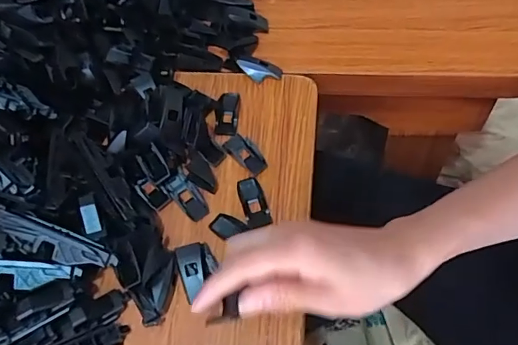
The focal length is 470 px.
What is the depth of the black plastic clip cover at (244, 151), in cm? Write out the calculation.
Edge pixels: (226, 137), (265, 170)
Actual size: about 4.1 cm
Size in pixels = sqrt((265 - 226)^2 + (170 - 137)^2) = 51 px
Depth = focal length * actual size / size in pixels = 470 * 4.1 / 51 = 37.8 cm
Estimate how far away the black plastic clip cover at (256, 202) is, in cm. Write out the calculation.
Edge pixels: (246, 177), (261, 227)
Actual size: about 4.0 cm
Size in pixels = sqrt((261 - 246)^2 + (227 - 177)^2) = 52 px
Depth = focal length * actual size / size in pixels = 470 * 4.0 / 52 = 36.2 cm
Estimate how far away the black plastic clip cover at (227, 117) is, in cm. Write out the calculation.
Edge pixels: (229, 92), (224, 136)
Actual size: about 3.8 cm
Size in pixels = sqrt((229 - 224)^2 + (136 - 92)^2) = 44 px
Depth = focal length * actual size / size in pixels = 470 * 3.8 / 44 = 40.6 cm
